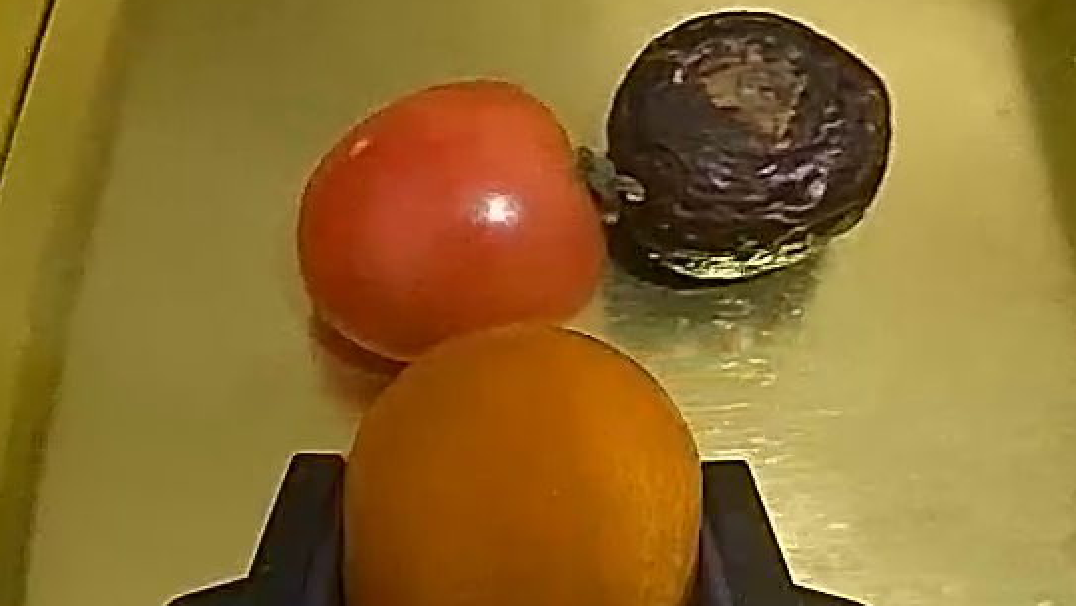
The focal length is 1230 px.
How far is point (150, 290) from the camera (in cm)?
14.8
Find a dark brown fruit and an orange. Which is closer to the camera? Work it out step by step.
Dark brown fruit: at (746, 132), depth ≈ 14.1 cm
Orange: at (525, 475), depth ≈ 9.8 cm
Comparison: 9.8 < 14.1
Closer to the camera: orange
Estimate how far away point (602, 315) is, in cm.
15.1
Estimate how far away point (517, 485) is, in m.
0.097
